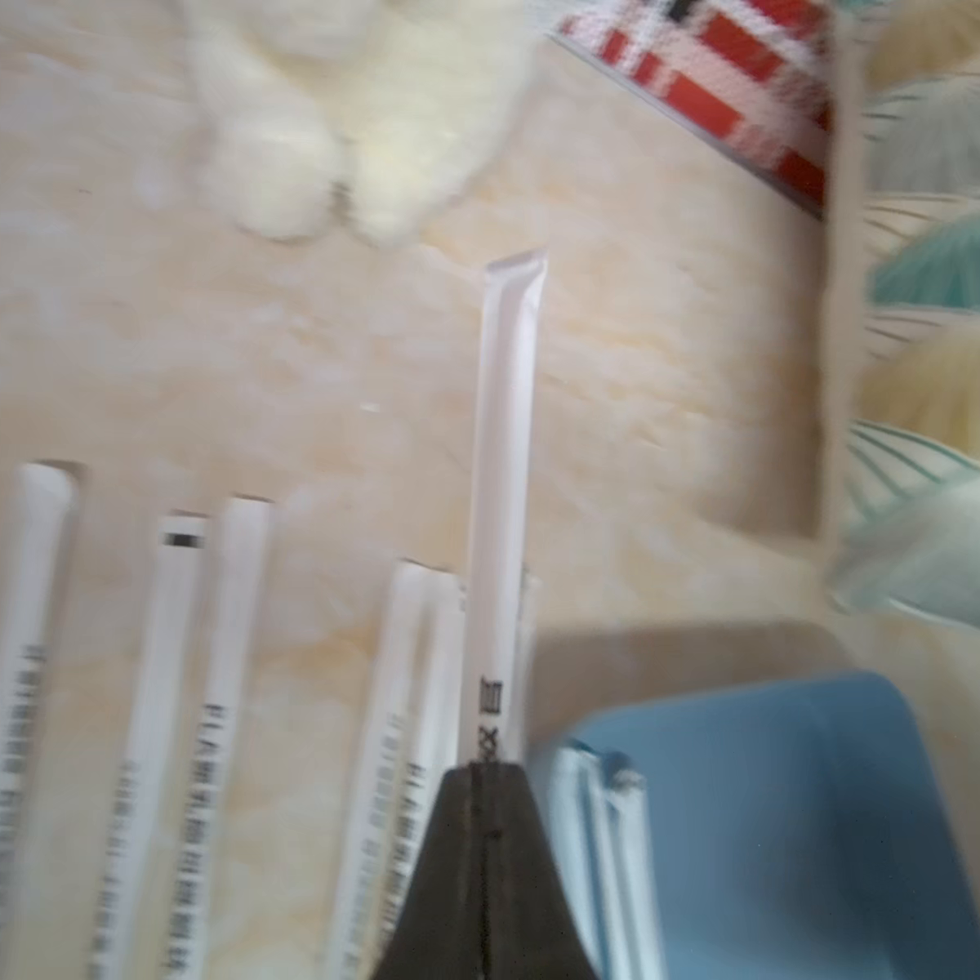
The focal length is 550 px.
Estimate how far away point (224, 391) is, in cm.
21.7
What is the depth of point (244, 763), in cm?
18.1
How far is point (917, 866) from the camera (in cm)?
23.5
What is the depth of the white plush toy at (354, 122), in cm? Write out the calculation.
Actual span ≈ 12.8 cm
Edge pixels: (211, 122), (510, 122)
Span in the image = 510 - 211 = 299 px
Distance from the camera = focal length × actual span / span in the image = 550 × 12.8 / 299 = 23.5 cm
